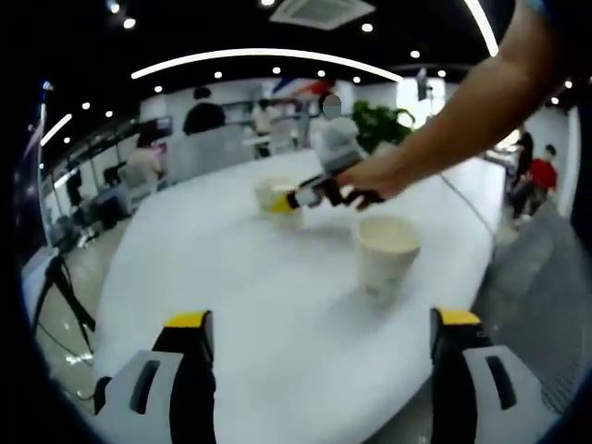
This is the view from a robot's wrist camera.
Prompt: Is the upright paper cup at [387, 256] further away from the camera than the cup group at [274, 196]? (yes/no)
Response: No.

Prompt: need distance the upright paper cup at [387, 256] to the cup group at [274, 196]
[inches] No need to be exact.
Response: Around 10in.

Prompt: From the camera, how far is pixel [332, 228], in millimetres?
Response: Its depth is about 386mm.

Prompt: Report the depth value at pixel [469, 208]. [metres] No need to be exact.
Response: Maybe 0.44m.

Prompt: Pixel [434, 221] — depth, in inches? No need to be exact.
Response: Maybe 15in.

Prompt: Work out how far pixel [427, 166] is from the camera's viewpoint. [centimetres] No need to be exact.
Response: The depth is 23cm.

